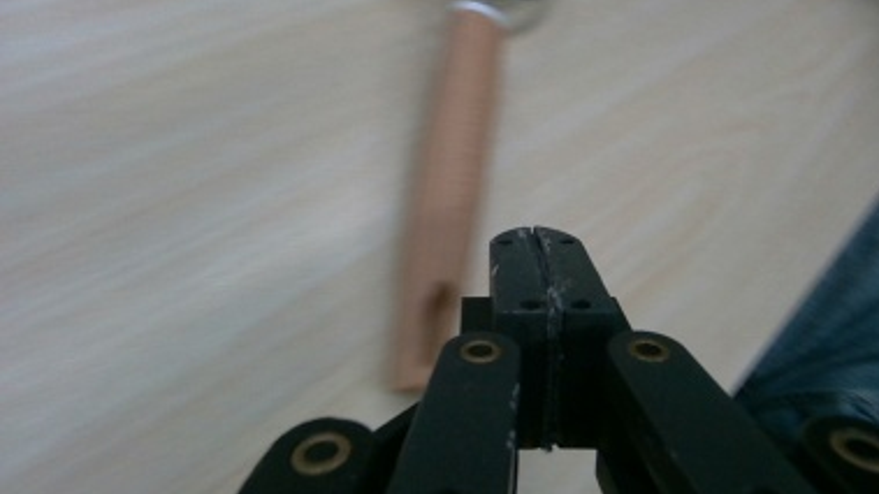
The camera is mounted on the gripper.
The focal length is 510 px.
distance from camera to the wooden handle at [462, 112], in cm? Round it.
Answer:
About 17cm.
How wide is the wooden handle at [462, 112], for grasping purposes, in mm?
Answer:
Approximately 20mm.
